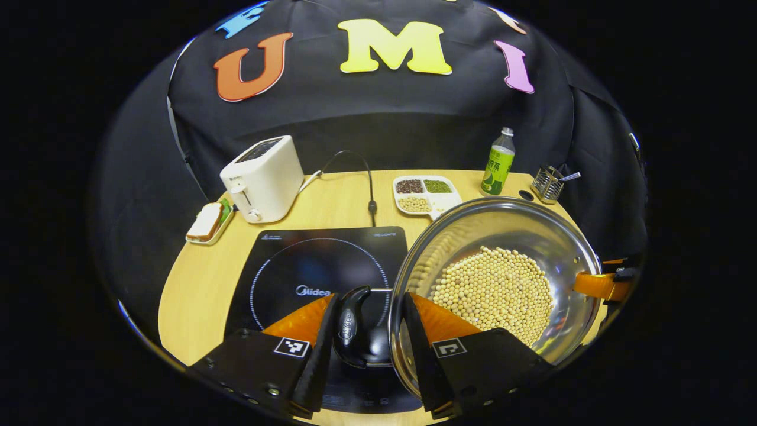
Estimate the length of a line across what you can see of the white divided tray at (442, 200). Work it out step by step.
Actual size ≈ 15.2 cm
Edge pixels: (394, 197), (461, 197)
Size in the image = 461 − 394 = 67 px
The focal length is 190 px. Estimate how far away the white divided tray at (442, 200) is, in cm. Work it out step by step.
Depth = focal length × actual size / size in the image = 190 × 15.2 / 67 = 43.1 cm
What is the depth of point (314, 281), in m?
0.22
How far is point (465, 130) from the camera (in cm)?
50.1
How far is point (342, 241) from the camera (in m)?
0.28
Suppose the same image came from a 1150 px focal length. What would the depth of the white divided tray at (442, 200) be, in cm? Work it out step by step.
Depth = focal length × actual size / size in the image = 1150 × 15.2 / 67 = 260.9 cm
